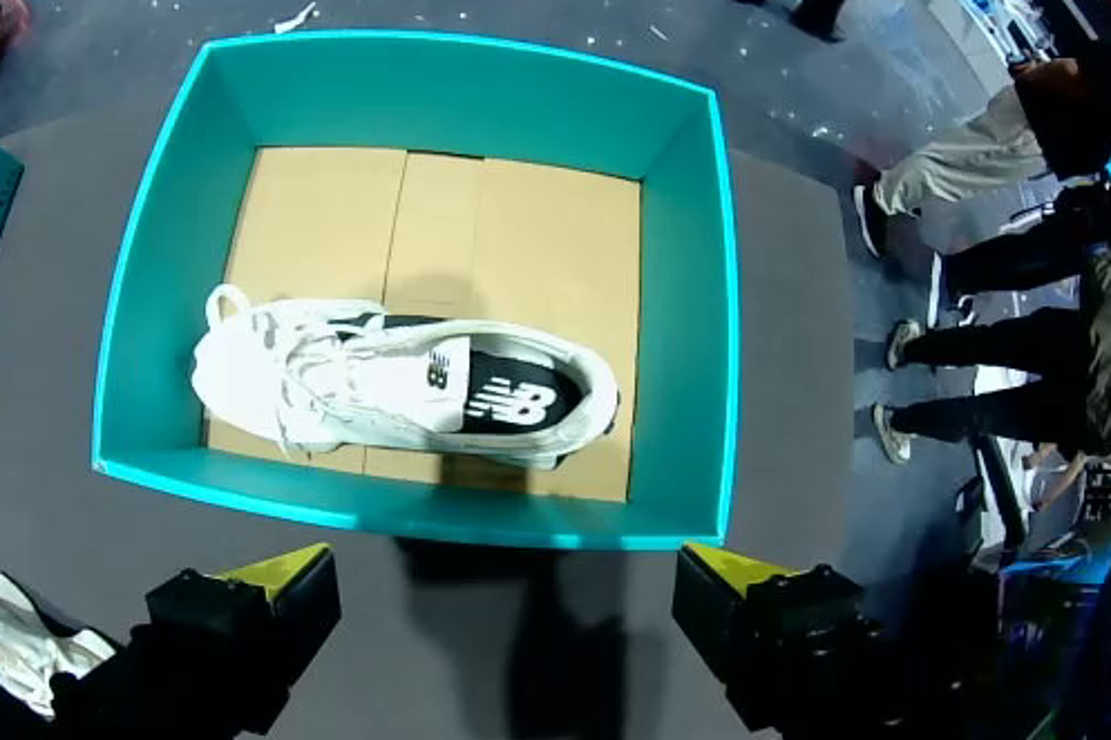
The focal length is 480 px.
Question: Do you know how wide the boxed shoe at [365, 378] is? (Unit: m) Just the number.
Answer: 0.07

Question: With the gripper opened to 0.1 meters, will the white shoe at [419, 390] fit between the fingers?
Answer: Yes.

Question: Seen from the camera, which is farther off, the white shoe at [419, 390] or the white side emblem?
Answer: white side emblem

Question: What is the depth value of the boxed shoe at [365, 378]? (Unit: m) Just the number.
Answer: 0.26

